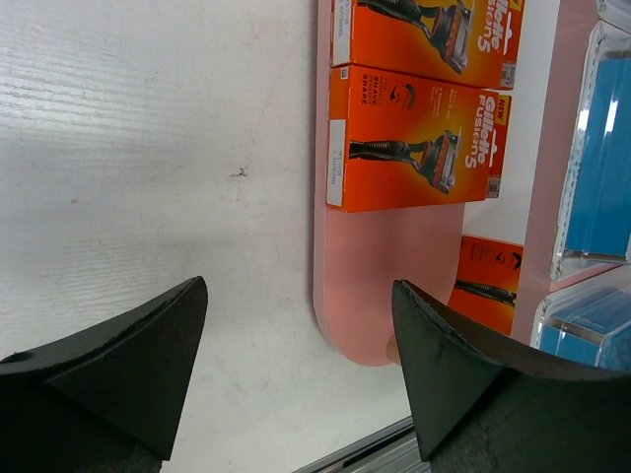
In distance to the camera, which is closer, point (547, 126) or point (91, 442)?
point (91, 442)

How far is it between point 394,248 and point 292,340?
0.123m

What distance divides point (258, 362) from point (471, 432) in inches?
10.56

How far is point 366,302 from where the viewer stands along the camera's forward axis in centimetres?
34.7

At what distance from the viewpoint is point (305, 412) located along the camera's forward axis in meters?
0.368

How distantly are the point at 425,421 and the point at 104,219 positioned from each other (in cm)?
21.5

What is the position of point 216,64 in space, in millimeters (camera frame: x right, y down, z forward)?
(-64, -116, 254)

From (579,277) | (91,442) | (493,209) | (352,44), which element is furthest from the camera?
(493,209)

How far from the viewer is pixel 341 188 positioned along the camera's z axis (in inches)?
10.85

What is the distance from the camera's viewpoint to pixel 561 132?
155 millimetres

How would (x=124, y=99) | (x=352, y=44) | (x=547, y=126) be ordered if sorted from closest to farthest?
1. (x=547, y=126)
2. (x=124, y=99)
3. (x=352, y=44)

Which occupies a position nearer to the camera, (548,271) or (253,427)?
(548,271)

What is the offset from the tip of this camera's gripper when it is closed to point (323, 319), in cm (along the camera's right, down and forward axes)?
(1.4, 4.9, 17.7)

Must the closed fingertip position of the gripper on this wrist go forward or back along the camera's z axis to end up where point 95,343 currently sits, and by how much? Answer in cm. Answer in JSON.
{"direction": "back", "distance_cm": 6.6}

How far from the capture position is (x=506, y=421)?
0.204ft

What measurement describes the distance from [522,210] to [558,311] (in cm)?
40.1

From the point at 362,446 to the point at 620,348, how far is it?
0.329 meters

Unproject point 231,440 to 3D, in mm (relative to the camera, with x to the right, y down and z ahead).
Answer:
(-69, 169, 325)

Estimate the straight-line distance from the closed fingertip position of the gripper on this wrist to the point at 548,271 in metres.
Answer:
0.107

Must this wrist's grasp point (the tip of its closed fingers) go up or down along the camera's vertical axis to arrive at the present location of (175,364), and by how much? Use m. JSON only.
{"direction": "down", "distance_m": 0.020}

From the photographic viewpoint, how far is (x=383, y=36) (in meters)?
0.264

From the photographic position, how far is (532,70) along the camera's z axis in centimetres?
47.3

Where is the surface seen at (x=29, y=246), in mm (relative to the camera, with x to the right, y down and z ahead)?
(-162, 3, 218)

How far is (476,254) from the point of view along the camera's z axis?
0.402 metres

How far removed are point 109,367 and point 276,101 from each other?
0.243 m

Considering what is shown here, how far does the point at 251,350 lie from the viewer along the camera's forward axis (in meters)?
0.319

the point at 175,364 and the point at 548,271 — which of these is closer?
the point at 175,364
